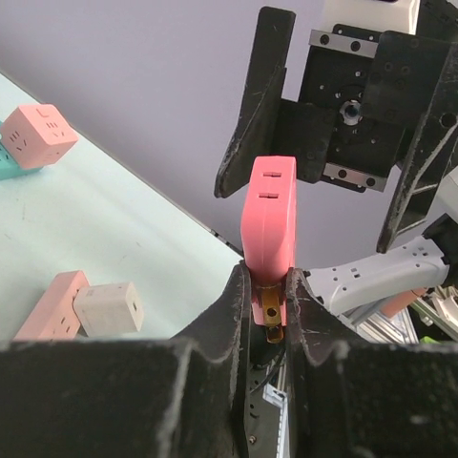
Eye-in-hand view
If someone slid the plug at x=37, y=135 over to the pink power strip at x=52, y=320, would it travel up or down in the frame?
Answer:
Down.
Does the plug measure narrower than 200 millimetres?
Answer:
Yes.
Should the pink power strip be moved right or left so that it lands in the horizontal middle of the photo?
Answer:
Right.
